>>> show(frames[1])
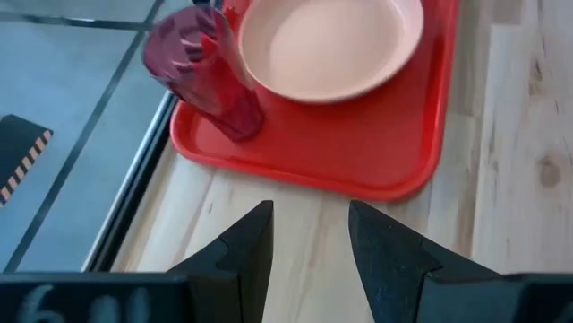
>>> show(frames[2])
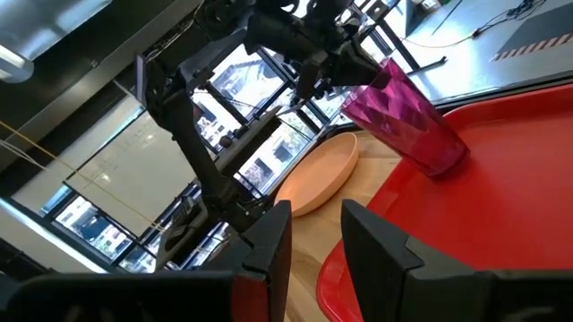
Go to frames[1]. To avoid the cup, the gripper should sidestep right.
